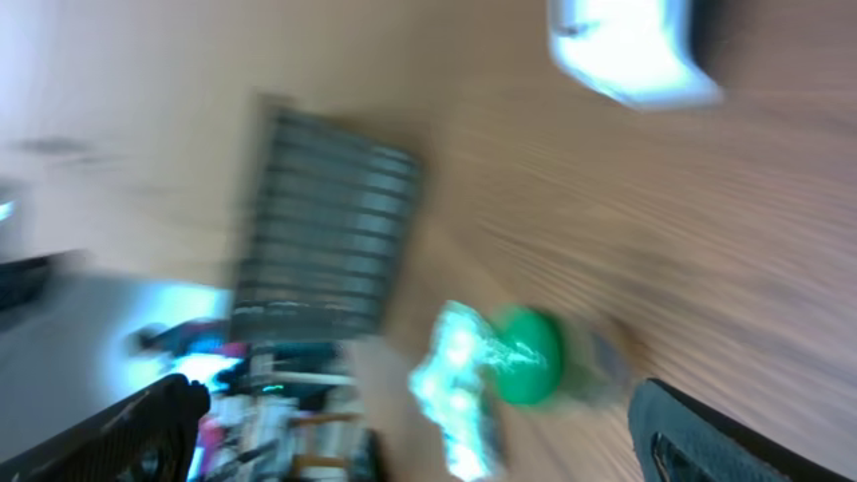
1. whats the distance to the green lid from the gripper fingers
19.3 centimetres
